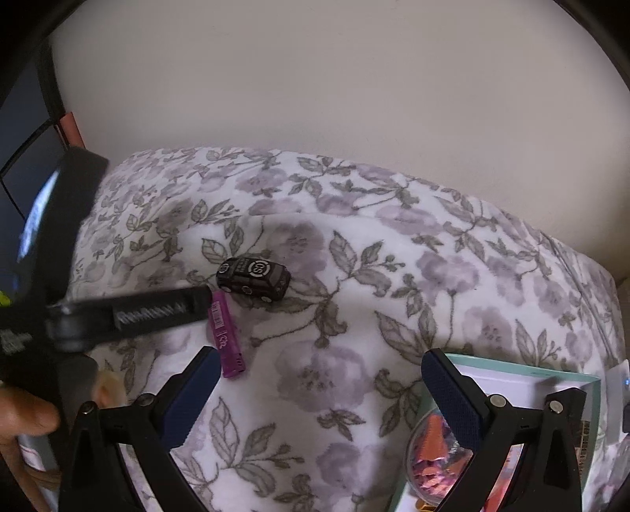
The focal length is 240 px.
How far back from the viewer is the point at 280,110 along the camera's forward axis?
331mm

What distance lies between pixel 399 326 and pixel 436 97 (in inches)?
11.42

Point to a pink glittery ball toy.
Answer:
[433, 465]

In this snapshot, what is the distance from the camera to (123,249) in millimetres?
276

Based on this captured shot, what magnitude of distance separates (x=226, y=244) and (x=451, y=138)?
326mm

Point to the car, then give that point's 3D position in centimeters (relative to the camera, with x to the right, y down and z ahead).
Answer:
(253, 277), at (-5.6, 0.0, 20.2)

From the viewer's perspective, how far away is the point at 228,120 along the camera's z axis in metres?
0.377

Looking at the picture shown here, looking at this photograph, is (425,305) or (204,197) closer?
(425,305)

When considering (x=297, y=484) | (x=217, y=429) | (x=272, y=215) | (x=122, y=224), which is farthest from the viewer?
(x=122, y=224)

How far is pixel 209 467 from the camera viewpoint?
134 millimetres

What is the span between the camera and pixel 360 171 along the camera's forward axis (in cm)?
32.3

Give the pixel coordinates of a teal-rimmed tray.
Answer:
[524, 374]

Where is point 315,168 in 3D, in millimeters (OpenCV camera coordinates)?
(-5, -161, 333)

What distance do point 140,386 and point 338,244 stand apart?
0.249m

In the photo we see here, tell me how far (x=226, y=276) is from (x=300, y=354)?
98 mm

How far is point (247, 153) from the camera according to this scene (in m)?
0.383

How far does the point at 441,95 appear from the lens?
0.217 meters

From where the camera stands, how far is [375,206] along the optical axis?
27.8 centimetres

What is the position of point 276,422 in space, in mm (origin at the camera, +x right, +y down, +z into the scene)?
(-32, 109, 158)

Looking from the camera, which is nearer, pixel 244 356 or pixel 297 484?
pixel 297 484
